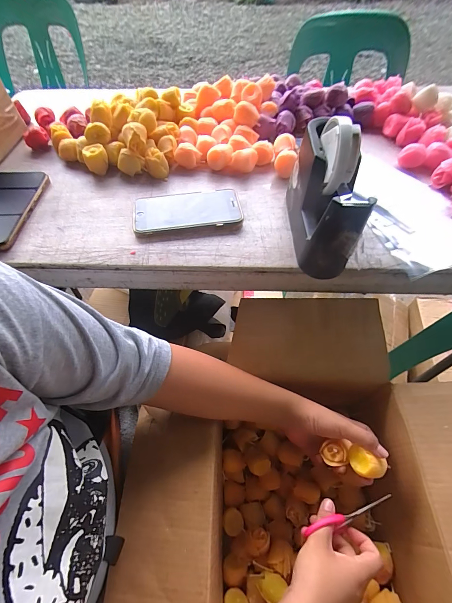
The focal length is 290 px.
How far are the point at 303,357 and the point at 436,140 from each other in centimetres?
46.5

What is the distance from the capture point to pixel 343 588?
0.934 ft

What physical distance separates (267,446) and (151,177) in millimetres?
491

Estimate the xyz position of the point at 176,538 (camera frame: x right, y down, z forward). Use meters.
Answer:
(-0.058, 0.272, 0.309)

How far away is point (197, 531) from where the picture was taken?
1.023 ft

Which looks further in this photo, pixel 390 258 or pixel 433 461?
pixel 390 258

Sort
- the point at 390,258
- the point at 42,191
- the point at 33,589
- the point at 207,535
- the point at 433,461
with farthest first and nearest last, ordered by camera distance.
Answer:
the point at 42,191 > the point at 390,258 > the point at 433,461 > the point at 207,535 > the point at 33,589

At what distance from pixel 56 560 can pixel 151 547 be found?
140mm

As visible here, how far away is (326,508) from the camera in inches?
13.75

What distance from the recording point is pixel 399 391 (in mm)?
415

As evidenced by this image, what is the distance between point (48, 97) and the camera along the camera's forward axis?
728mm

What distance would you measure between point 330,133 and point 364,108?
36.1 cm

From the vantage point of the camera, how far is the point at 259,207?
469mm

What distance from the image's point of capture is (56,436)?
23.2cm

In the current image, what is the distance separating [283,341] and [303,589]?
0.868ft

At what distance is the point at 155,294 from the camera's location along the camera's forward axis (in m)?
0.634

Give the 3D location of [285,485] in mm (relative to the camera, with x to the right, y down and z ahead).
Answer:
(96, 312, 480)

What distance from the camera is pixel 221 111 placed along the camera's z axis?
57.6cm

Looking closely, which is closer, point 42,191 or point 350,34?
point 42,191

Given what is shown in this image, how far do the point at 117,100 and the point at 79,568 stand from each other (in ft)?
2.355

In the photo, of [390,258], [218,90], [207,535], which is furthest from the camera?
[218,90]

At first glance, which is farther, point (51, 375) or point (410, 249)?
point (410, 249)

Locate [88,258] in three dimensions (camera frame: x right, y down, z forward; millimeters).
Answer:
(-191, -56, 395)
